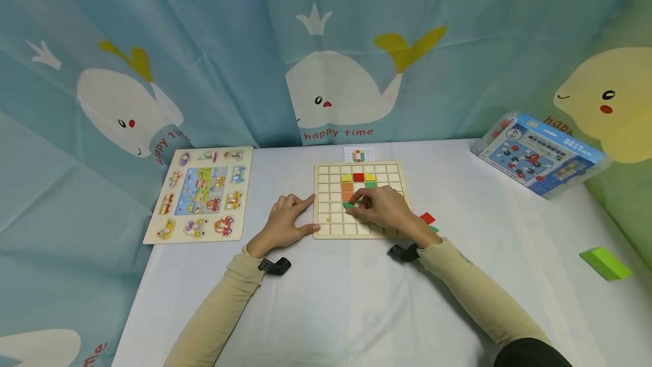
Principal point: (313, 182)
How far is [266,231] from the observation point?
0.493 meters

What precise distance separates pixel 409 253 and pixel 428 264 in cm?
4.1

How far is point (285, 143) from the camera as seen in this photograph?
2.395 ft

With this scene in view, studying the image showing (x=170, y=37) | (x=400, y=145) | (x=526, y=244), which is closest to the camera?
(x=170, y=37)

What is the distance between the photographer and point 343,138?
660mm

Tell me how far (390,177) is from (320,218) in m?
0.211

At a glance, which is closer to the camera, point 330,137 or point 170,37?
point 170,37

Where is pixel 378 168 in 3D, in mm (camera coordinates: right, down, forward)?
(167, -41, 622)

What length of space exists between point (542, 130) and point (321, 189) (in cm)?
48.0

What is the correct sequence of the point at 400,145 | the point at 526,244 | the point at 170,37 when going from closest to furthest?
the point at 170,37 → the point at 526,244 → the point at 400,145

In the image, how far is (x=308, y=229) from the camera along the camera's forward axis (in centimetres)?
52.8

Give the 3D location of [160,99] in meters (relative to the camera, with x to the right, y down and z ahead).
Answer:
(-0.350, -0.212, 0.553)

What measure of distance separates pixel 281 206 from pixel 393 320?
0.325 metres

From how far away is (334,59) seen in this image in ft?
1.415

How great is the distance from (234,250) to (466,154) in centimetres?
64.2

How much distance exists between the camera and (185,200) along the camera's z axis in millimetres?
604

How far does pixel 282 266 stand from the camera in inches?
18.85

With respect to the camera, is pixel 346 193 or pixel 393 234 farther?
pixel 346 193

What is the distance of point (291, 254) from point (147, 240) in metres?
0.332

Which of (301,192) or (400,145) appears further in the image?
(400,145)

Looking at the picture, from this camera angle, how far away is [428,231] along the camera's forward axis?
441mm

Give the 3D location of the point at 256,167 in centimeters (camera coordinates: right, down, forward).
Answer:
(-15.5, -4.8, 65.5)

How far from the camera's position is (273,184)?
2.023 feet
